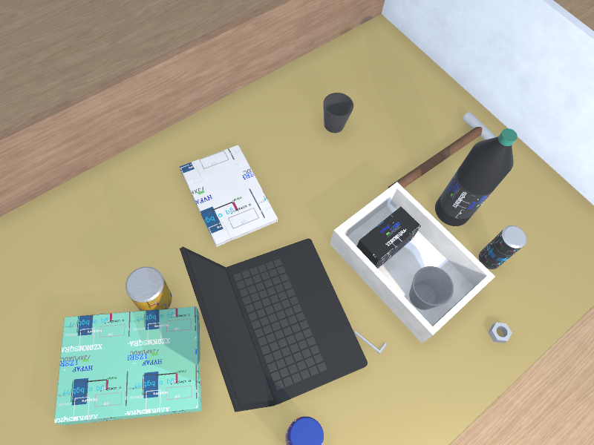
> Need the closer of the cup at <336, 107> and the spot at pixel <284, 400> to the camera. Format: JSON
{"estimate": "spot at pixel <284, 400>"}
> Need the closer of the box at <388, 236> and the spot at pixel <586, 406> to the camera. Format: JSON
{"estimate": "box at <388, 236>"}
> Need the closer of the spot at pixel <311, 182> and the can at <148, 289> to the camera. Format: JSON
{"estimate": "can at <148, 289>"}
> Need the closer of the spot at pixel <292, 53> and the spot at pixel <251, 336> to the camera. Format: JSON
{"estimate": "spot at pixel <251, 336>"}
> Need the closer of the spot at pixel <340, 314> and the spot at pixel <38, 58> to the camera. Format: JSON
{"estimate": "spot at pixel <340, 314>"}
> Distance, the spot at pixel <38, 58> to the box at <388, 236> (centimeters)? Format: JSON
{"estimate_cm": 197.0}
